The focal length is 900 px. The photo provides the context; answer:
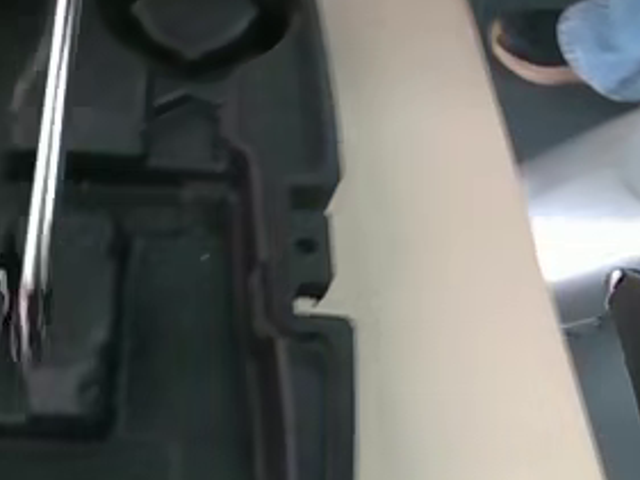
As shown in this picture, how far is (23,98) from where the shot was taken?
0.229 metres

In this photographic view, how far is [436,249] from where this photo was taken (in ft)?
0.823

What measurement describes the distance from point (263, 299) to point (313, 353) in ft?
0.065

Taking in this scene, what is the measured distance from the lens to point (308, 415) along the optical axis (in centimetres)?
19.0

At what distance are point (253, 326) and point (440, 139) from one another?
0.310 feet

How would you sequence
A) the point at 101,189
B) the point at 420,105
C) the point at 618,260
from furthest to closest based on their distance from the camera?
the point at 618,260
the point at 420,105
the point at 101,189

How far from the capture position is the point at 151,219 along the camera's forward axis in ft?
0.762

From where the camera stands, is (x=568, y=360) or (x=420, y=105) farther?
(x=420, y=105)

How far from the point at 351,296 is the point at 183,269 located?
0.045 m

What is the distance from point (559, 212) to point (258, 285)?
11.40 inches

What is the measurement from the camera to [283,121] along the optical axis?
235mm

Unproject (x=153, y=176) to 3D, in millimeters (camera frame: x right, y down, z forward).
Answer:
(-44, -17, 236)

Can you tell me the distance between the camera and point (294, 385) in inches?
7.63

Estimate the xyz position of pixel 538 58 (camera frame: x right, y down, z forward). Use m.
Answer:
(0.283, -0.239, 1.214)

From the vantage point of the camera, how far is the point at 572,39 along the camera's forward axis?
1134 millimetres

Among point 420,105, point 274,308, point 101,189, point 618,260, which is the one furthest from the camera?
point 618,260

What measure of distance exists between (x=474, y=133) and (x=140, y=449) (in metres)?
0.140

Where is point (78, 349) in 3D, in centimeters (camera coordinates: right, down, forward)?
(-5.3, 2.4, 19.3)

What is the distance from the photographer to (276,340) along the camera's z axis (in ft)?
0.659

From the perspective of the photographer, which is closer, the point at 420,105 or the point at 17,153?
the point at 17,153

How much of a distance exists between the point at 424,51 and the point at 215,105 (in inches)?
3.15

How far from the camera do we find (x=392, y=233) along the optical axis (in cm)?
25.1

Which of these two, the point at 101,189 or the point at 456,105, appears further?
the point at 456,105
